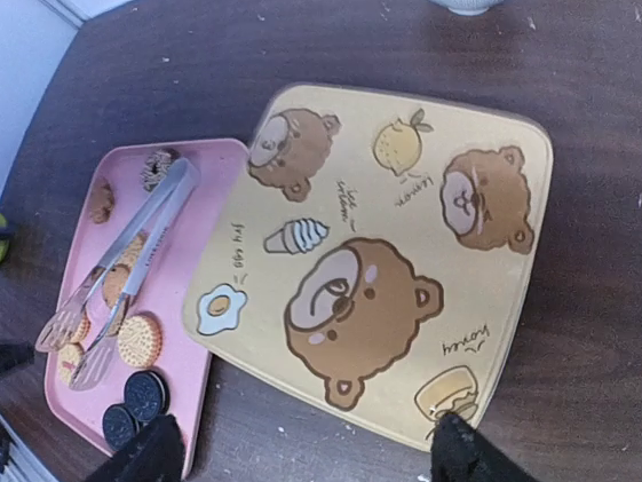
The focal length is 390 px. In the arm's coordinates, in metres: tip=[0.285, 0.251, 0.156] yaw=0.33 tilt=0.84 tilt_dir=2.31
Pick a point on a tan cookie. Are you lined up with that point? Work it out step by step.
Tan cookie: pixel (139, 339)
Where the gripper would land if it went straight down: (381, 399)
Offset right in the picture ≈ -0.218 m
Offset up in the picture ≈ 0.034 m
Picture right, in the arm's axes = (cos(yaw), sin(yaw)) = (cos(0.33), sin(0.33)) = (0.946, 0.324)
Picture up, in the arm's axes = (-sin(yaw), cos(yaw)) = (-0.324, 0.946)
Move = offset right × picture right + offset up × picture up = -0.218 × (0.946, 0.324) + 0.034 × (-0.324, 0.946) = (-0.217, -0.038) m
Target = tip + move = (0.285, 0.251) + (-0.217, -0.038) = (0.068, 0.213) m
Distance to move = √((-0.217)² + (-0.038)²) = 0.220 m
Lined up (within 0.02 m)? 0.220 ≥ 0.02, so no
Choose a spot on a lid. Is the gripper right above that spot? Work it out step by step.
Lid: pixel (363, 276)
Where the gripper would land if it went straight down: (381, 399)
Offset right in the picture ≈ -0.008 m
Offset up in the picture ≈ 0.063 m
Picture right, in the arm's axes = (cos(yaw), sin(yaw)) = (cos(0.33), sin(0.33)) = (0.946, 0.324)
Picture up, in the arm's axes = (-sin(yaw), cos(yaw)) = (-0.324, 0.946)
Move = offset right × picture right + offset up × picture up = -0.008 × (0.946, 0.324) + 0.063 × (-0.324, 0.946) = (-0.028, 0.057) m
Target = tip + move = (0.285, 0.251) + (-0.028, 0.057) = (0.257, 0.308) m
Distance to move = √((-0.028)² + 0.057²) = 0.064 m
Lined up (within 0.02 m)? 0.064 ≥ 0.02, so no
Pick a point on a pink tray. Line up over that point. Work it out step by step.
Pink tray: pixel (220, 159)
Where the gripper would land if it went straight down: (381, 399)
Offset right in the picture ≈ -0.145 m
Offset up in the picture ≈ 0.193 m
Picture right, in the arm's axes = (cos(yaw), sin(yaw)) = (cos(0.33), sin(0.33)) = (0.946, 0.324)
Picture up, in the arm's axes = (-sin(yaw), cos(yaw)) = (-0.324, 0.946)
Move = offset right × picture right + offset up × picture up = -0.145 × (0.946, 0.324) + 0.193 × (-0.324, 0.946) = (-0.200, 0.136) m
Target = tip + move = (0.285, 0.251) + (-0.200, 0.136) = (0.085, 0.387) m
Distance to move = √((-0.200)² + 0.136²) = 0.242 m
Already lined up (within 0.02 m)? 0.242 ≥ 0.02, so no
